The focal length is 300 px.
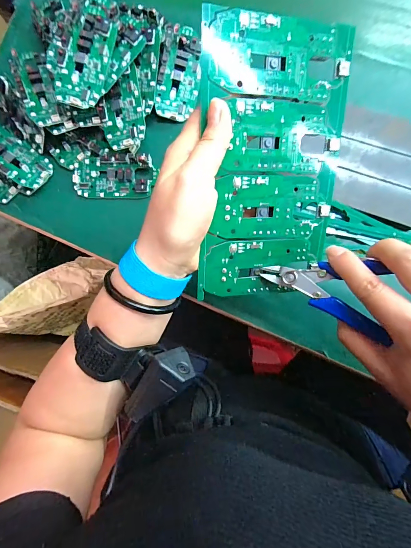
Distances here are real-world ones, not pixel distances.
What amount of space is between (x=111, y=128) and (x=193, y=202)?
0.631 feet

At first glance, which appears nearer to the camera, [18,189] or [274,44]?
[274,44]

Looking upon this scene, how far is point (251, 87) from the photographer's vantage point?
0.667 feet

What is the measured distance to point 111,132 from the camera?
1.033ft

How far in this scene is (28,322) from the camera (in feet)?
1.913

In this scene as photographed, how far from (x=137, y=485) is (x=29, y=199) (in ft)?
1.044

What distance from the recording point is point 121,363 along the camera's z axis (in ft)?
0.763

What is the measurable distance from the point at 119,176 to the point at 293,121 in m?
0.192

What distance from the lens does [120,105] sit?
1.024 feet

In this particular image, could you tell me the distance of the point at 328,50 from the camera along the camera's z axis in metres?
0.210

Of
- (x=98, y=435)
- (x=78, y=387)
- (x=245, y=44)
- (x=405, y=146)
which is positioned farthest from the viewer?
(x=405, y=146)

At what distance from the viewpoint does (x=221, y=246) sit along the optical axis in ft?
0.751

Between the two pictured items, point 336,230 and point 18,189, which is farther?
point 18,189

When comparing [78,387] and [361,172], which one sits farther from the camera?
[361,172]

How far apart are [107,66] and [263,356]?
0.479 meters

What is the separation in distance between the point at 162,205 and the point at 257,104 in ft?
0.317

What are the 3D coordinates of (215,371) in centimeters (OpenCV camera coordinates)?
(1.5, 14.9, 45.1)

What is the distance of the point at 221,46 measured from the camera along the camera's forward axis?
0.191 meters

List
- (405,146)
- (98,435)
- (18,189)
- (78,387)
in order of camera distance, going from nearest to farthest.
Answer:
(78,387)
(98,435)
(405,146)
(18,189)

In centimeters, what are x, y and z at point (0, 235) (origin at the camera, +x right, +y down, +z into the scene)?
(-44.0, -8.3, 61.7)

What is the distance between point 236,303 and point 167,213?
0.151 m

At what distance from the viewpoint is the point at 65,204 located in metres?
0.335

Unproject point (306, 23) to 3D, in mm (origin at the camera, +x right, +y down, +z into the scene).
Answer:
(66, -165, 203)
